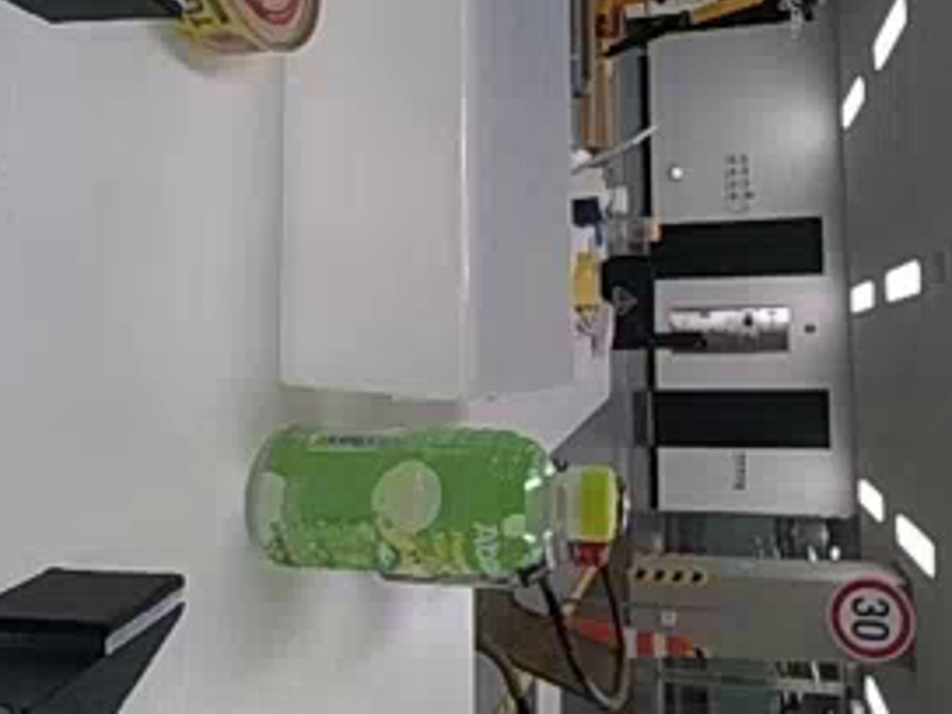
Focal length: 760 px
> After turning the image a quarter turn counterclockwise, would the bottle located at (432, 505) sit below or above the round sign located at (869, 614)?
below
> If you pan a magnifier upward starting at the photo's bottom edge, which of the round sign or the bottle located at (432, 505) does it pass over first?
the round sign
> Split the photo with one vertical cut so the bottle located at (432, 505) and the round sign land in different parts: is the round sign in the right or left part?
right
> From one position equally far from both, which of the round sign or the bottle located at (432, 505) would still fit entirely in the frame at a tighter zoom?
the bottle
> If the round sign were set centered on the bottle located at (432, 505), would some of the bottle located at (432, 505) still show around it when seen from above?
no
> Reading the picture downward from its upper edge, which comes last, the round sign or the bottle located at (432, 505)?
the round sign
